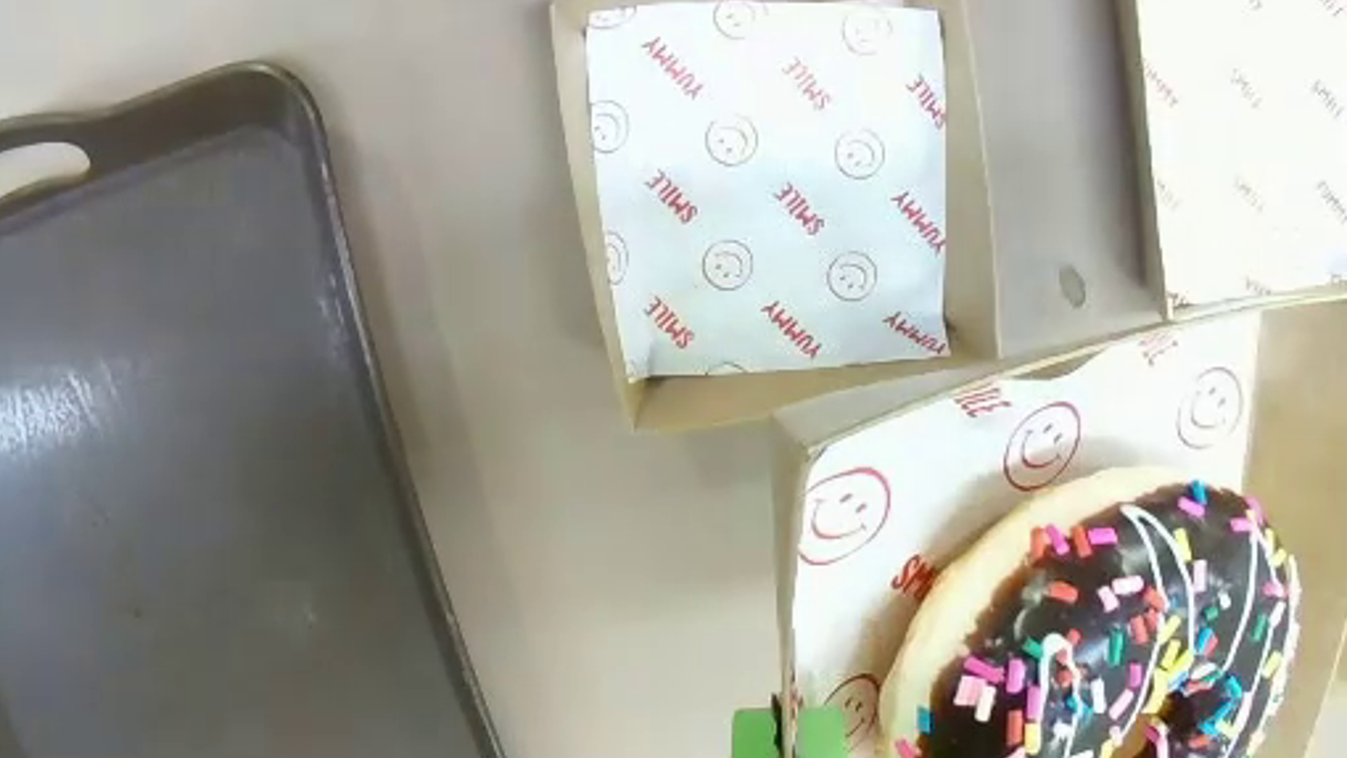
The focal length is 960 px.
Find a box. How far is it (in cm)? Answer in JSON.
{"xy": [666, 405], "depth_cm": 32.9}
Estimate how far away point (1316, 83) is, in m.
0.334
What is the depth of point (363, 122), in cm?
29.5
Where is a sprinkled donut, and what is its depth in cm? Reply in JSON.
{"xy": [1084, 685], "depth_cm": 15.6}
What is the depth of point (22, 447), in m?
0.305
